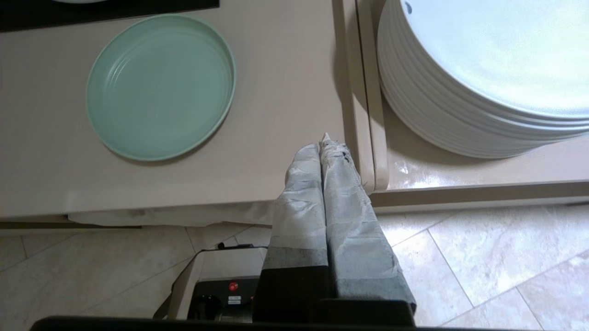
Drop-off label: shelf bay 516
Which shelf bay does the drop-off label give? Bay 516
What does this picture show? A gripper with its fingers wrapped in silvery-grey material is held over a pale surface, with a green plate on the left and a stack of white plates on the right.
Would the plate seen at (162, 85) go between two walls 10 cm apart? no
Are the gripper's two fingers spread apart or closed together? Closed together
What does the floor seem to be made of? Stone or ceramic tiles
